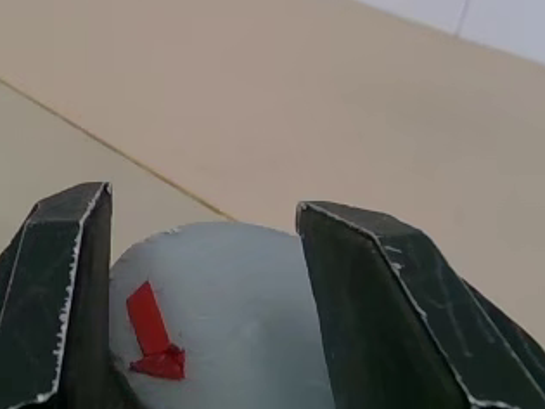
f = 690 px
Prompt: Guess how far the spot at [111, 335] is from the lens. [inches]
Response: 3.7 in

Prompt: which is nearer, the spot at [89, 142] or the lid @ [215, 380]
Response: the lid @ [215, 380]

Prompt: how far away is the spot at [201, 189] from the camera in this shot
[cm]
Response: 37.4 cm

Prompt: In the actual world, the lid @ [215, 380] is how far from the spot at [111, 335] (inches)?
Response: 0.6 in

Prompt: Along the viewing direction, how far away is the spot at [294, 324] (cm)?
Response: 10.1 cm

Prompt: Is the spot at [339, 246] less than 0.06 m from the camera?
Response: no

